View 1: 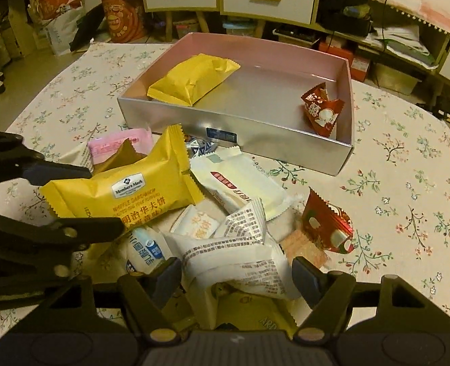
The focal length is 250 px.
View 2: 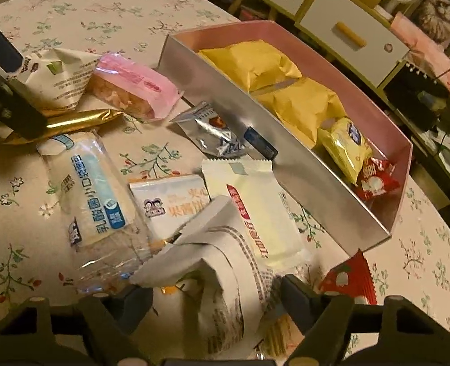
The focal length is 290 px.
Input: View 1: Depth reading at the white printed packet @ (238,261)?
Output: 5 in from the camera.
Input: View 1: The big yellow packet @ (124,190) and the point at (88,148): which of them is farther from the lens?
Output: My answer is the point at (88,148).
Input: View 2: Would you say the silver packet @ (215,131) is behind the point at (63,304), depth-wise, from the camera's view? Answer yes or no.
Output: yes
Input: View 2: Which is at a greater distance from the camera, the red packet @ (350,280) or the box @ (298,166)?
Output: Looks like the box.
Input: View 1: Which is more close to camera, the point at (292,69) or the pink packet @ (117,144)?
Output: I'd say the pink packet @ (117,144).
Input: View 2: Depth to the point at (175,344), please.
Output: About 6 in.
